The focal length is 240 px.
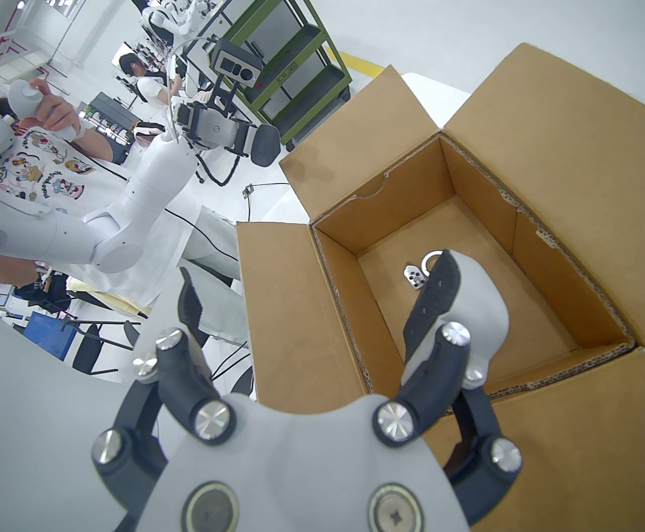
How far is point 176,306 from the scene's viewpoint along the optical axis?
0.09 m

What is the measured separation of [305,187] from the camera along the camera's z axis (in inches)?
16.06

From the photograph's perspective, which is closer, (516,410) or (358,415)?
(358,415)

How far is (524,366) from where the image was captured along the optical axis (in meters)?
0.30

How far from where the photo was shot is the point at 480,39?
1266mm

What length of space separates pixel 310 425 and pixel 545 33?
77.98 inches

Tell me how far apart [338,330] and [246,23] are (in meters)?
1.67

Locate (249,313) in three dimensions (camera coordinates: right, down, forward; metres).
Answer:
(-0.071, 0.065, 0.276)

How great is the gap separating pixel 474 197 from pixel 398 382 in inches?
11.38

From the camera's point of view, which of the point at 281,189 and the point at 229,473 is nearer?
the point at 229,473

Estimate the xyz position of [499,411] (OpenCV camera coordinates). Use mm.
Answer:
(161, 133, 189)

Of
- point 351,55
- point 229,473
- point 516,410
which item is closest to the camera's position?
point 229,473

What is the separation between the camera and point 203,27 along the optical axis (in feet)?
4.51

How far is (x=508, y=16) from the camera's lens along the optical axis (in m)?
1.20

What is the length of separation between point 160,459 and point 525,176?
0.34 m

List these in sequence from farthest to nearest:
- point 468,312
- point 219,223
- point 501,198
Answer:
point 219,223 → point 501,198 → point 468,312

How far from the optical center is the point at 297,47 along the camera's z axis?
4.754 feet

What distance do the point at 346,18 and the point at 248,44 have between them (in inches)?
60.24

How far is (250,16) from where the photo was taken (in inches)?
47.71

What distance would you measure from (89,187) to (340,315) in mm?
667

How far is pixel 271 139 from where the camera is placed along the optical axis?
1.164ft

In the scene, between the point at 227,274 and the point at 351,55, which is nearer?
the point at 227,274

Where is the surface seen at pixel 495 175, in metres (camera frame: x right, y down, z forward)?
(0.204, -0.090, 0.253)
